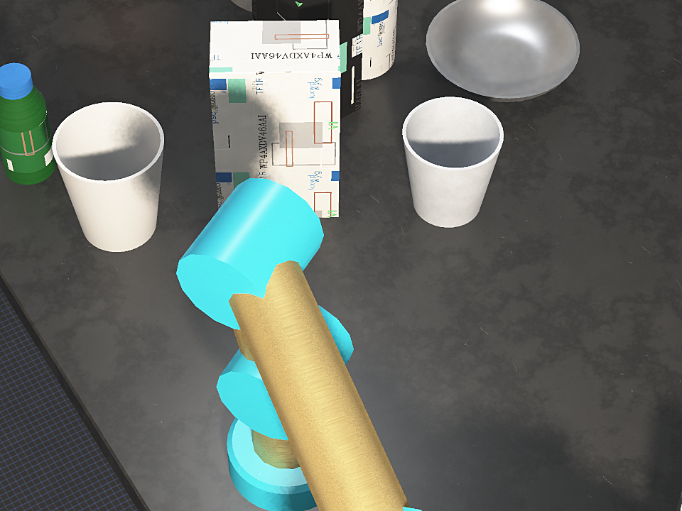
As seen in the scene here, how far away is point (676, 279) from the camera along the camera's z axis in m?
1.43

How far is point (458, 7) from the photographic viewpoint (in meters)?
1.60

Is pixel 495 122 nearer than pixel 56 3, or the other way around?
pixel 495 122

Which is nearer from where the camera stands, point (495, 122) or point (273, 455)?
point (273, 455)

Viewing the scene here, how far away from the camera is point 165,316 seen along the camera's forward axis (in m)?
1.40

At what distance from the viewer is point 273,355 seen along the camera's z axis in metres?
1.08

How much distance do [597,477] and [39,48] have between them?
664mm

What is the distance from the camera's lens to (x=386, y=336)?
1.39 meters

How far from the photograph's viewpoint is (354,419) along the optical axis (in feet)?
3.50

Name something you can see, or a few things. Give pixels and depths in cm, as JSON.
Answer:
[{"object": "bowl", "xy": [502, 47], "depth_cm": 160.1}, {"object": "bottle", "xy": [23, 128], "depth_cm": 143.9}]

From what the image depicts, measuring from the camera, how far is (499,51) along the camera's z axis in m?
1.60

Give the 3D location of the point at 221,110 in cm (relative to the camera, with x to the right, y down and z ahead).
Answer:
(-9.5, -11.5, 136.7)

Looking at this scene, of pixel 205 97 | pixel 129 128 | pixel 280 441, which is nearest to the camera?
pixel 280 441

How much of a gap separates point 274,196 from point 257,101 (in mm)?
251

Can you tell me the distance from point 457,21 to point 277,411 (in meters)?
0.63

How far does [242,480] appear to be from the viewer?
127.4 centimetres

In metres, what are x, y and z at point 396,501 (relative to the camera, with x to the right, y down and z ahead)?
(0.033, 0.149, 1.045)

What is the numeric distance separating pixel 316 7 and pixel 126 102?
0.23 m
